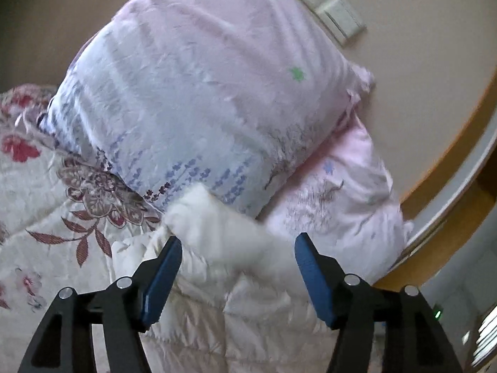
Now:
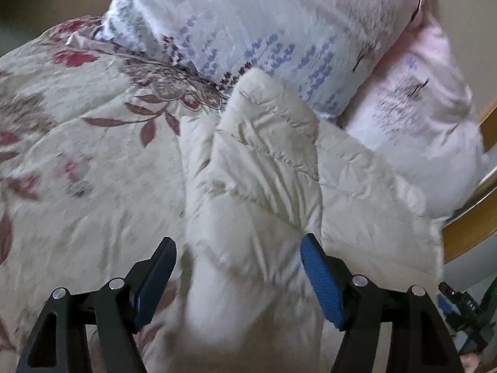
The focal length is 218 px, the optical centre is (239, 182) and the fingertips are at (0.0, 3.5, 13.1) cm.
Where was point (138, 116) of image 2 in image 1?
[74, 234]
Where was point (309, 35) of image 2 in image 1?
[225, 159]
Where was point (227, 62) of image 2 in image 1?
[149, 181]
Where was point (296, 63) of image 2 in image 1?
[211, 185]
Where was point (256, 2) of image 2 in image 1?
[180, 126]
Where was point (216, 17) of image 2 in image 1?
[143, 137]
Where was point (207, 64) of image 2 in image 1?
[132, 180]
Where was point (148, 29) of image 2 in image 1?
[84, 133]
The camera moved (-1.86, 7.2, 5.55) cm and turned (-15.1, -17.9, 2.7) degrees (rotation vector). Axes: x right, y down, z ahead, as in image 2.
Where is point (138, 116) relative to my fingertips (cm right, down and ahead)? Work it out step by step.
In image 1: (74, 234)
Lens distortion: too large to triangulate
Depth by eye ≈ 18.7 cm
Right of the camera ≈ -9.8 cm
Down from the camera ≈ -6.3 cm
From the fingertips = (right, down, depth) - fingertips = (-9.8, -6.3, 18.7) - (0.0, 3.5, 13.1) = (-9.8, -9.8, 5.6) cm
If I closed now, would that point be between the fingertips? no
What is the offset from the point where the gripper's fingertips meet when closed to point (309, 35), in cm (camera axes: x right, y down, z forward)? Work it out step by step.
In image 1: (225, 159)
Lens distortion: too large to triangulate
Depth by eye ≈ 20.7 cm
Right of the camera ≈ 8.4 cm
Down from the camera ≈ -17.7 cm
From the fingertips = (right, down, depth) - fingertips = (8.4, -17.7, 20.7) - (0.0, 3.5, 13.1) = (8.4, -21.2, 7.6) cm
If I closed now, would that point be between the fingertips? no
